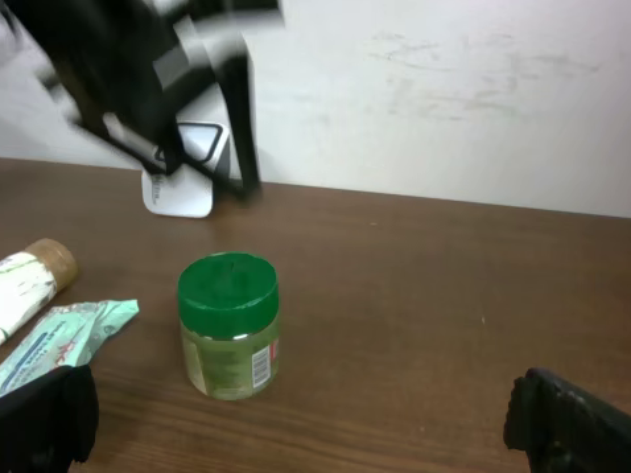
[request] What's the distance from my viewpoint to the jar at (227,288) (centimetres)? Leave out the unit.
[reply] 27.5
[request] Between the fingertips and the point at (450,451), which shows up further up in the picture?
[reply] the fingertips
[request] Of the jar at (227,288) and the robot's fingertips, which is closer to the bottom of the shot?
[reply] the robot's fingertips
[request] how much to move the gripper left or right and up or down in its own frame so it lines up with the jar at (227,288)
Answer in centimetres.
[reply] 4.5 left, 7.5 down
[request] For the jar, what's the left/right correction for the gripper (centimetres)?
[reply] 4.5 left
